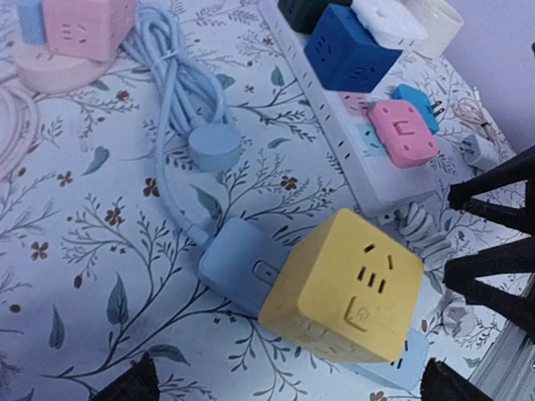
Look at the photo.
In the camera view, is neither 'the gripper is right of the dark blue cube at column 347, row 60' nor 'the dark blue cube at column 347, row 60 is left of the gripper' false?
1) yes
2) no
-> 2
Assuming the white power strip at column 381, row 185 and the yellow square plug at column 343, row 296 were identical in real size, which would cover more pixels, the yellow square plug at column 343, row 296 or the white power strip at column 381, row 185?
1) the yellow square plug
2) the white power strip
-> 1
If you scanned the image starting at its left edge, which would you reach last, the pink adapter at column 84, row 28 or the yellow square plug at column 343, row 296?
1) the yellow square plug
2) the pink adapter
-> 1
After the pink adapter at column 84, row 28 and the yellow square plug at column 343, row 296 trade places, the yellow square plug at column 343, row 296 ends up on which side of where it started in the image, right or left?
1) right
2) left
-> 2
To get the white power strip at column 381, row 185 out of the picture by the longest sideways route, do I slide it left or right?
1) left
2) right
-> 1
